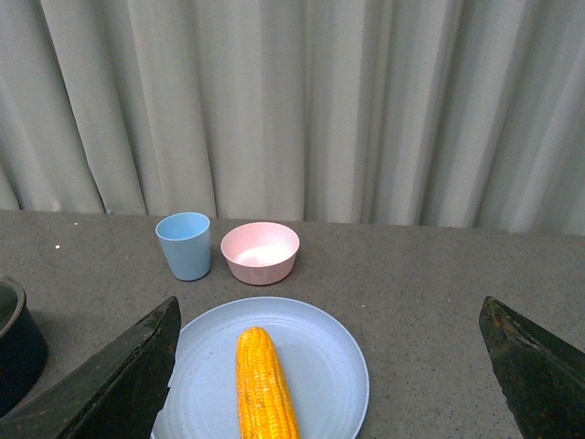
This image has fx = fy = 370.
(1) Can you tell how far point (220, 375) is from the camera? Measure in cm.
Solution: Approx. 39.8 cm.
(2) Estimate depth: point (563, 124). Measure in cm.
Solution: Approx. 56.8 cm.
(3) Tell me the distance between the camera and point (518, 211). Measure in cm.
Solution: Approx. 66.2 cm.
(4) the depth at point (231, 410)? Measure in cm.
Solution: Approx. 36.4 cm.
